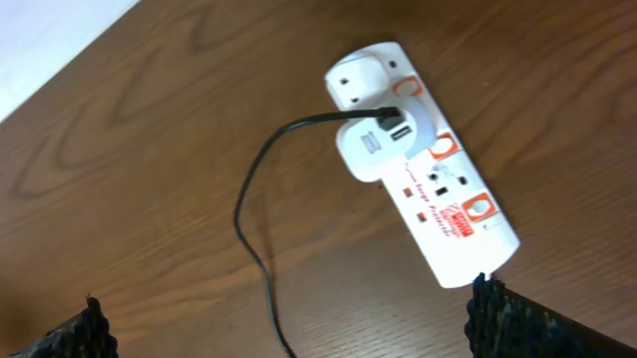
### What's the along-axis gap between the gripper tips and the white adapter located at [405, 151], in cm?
Moving straight along its axis, the tool tip reaches the level of the white adapter located at [405, 151] after 18.3 centimeters.

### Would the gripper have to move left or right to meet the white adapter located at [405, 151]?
With respect to the fingers, the white adapter located at [405, 151] is located on the right.

